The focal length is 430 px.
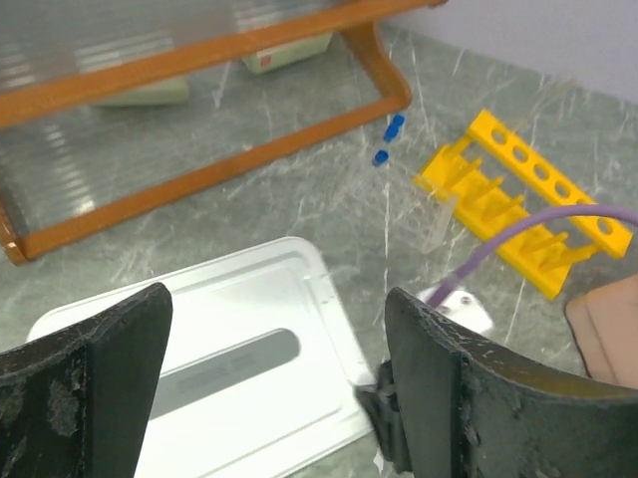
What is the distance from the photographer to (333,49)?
0.598 m

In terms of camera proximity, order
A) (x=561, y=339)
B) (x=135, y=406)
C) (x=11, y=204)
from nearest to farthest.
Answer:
1. (x=135, y=406)
2. (x=11, y=204)
3. (x=561, y=339)

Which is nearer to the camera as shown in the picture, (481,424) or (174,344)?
(481,424)

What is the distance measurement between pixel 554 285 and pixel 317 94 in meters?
0.389

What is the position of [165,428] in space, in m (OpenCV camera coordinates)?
(-0.137, 0.170, 0.374)

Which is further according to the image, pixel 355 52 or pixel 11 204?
pixel 355 52

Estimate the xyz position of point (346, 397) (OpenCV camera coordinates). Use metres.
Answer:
(0.028, 0.163, 0.441)

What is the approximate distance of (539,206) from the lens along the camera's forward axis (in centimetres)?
61.9

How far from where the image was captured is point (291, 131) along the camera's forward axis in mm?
530

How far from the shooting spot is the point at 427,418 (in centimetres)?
10.3

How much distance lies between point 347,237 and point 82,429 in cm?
43.2

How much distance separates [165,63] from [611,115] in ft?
2.416

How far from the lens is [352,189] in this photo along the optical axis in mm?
529

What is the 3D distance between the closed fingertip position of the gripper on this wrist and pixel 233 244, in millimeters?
321

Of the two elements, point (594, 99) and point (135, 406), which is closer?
point (135, 406)

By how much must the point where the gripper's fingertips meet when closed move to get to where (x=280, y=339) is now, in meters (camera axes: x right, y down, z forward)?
(-0.025, 0.084, 0.292)

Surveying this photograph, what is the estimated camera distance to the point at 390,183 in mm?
549

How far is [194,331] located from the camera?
41.6 centimetres

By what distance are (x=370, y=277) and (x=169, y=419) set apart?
256 mm

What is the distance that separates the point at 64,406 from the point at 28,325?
1.207ft

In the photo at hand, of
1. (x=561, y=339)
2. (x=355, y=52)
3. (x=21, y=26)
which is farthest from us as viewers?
(x=355, y=52)

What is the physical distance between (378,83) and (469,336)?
0.545 metres

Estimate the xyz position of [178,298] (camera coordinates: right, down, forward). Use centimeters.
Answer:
(-14.0, 5.9, 42.3)

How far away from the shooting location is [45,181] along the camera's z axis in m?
0.416

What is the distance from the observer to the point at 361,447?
1.408 feet

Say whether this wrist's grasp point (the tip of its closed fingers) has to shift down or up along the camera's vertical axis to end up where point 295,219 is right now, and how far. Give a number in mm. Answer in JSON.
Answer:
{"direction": "up", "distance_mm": 41}

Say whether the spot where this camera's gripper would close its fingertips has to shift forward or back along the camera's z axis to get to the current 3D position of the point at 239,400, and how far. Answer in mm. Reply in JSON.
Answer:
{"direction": "forward", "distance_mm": 257}
